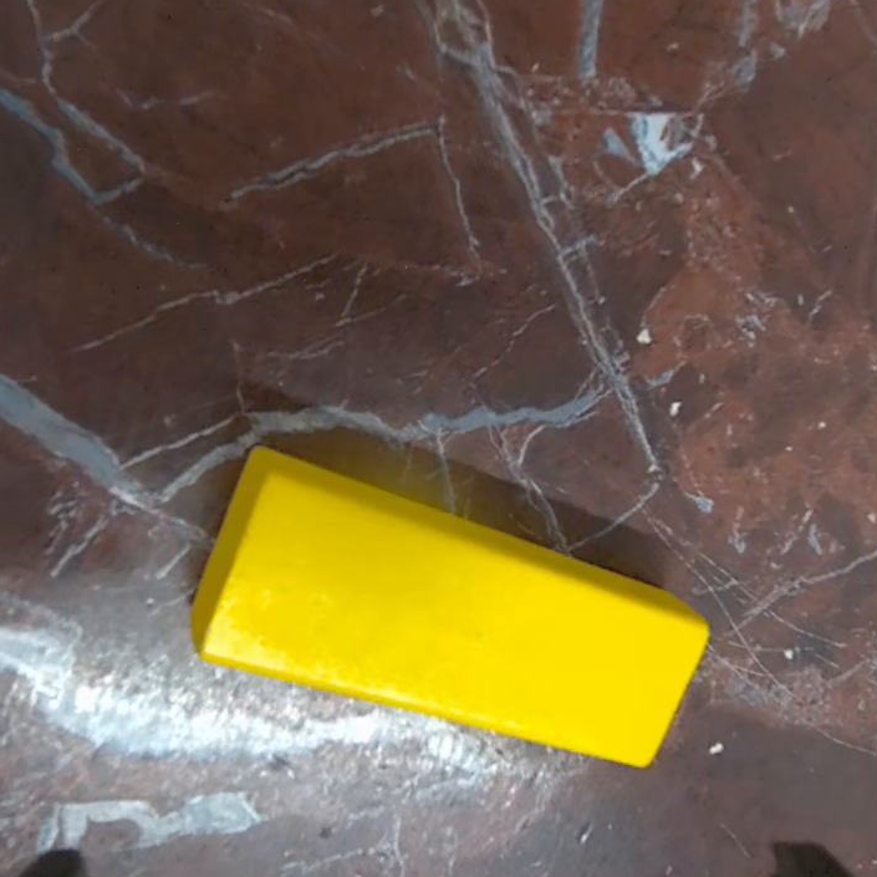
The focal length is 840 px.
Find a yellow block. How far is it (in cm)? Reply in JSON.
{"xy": [365, 595], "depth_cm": 13.2}
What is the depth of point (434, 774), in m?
0.164
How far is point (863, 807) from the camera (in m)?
0.208
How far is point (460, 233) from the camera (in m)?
0.140
